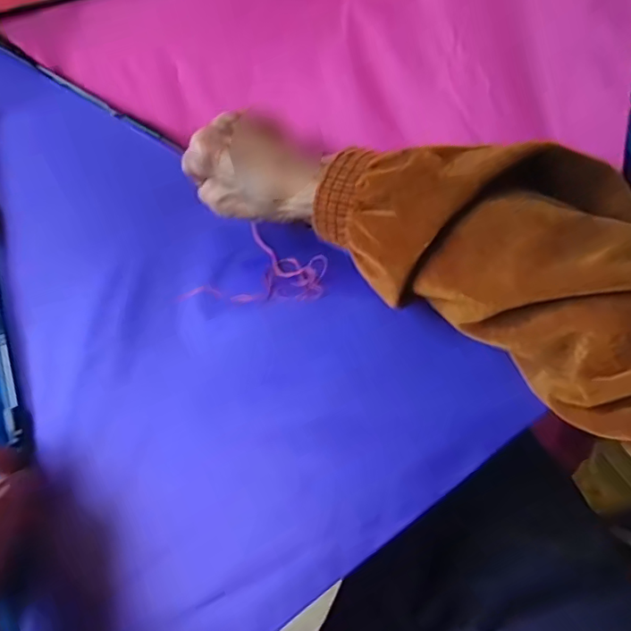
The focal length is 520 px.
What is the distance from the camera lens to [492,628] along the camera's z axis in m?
0.27

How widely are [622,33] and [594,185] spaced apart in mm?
93

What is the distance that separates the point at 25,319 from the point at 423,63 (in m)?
0.34

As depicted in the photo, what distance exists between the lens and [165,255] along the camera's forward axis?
37.8 centimetres

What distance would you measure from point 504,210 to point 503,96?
131mm

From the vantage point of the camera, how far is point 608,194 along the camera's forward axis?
0.28 metres

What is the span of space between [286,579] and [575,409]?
168mm

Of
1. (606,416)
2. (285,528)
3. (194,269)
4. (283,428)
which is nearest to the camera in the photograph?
(606,416)

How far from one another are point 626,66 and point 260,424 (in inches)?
11.86

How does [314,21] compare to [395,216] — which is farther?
[314,21]

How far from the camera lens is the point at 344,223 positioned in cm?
30.4

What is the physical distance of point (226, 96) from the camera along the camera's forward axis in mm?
408

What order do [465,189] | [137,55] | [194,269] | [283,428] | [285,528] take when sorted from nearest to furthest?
1. [465,189]
2. [285,528]
3. [283,428]
4. [194,269]
5. [137,55]

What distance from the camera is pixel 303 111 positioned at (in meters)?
0.39

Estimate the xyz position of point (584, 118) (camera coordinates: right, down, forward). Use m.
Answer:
(0.164, -0.120, 0.314)

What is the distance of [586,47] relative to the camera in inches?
12.13

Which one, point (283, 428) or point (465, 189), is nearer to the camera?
point (465, 189)

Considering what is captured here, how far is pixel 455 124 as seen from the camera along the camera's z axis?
1.166 ft

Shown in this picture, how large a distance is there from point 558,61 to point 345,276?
0.19m

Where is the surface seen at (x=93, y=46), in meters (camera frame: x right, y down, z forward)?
(-0.179, -0.217, 0.415)

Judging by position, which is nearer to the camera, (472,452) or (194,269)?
(472,452)

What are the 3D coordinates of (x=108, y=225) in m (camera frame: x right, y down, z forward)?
(-0.156, -0.068, 0.390)

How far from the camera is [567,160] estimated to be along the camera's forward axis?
27.5 cm
